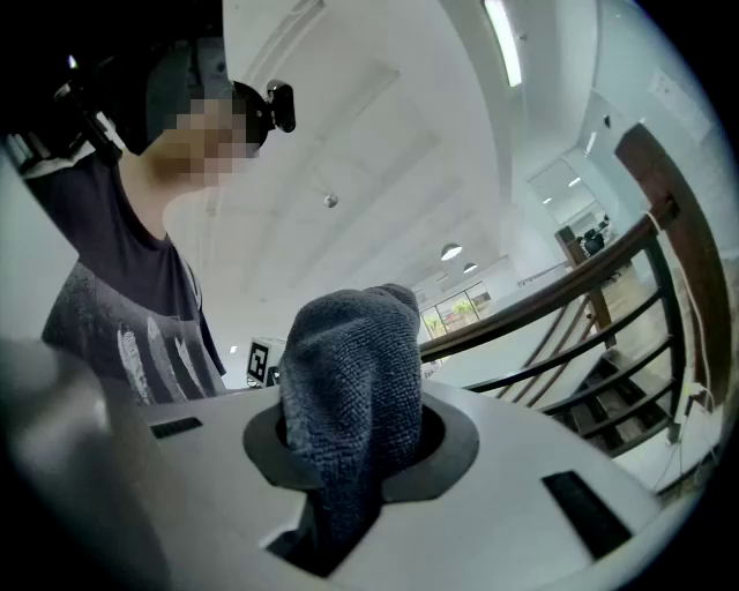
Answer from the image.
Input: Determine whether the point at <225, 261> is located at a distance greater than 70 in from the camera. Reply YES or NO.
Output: YES
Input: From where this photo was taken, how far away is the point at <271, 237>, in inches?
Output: Roughly 115.5 in
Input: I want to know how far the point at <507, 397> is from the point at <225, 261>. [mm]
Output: Roughly 4930 mm
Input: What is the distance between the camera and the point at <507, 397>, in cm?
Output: Roughly 143.9 cm
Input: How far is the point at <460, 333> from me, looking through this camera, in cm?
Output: Roughly 57.0 cm
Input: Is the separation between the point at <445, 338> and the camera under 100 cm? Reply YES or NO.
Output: YES
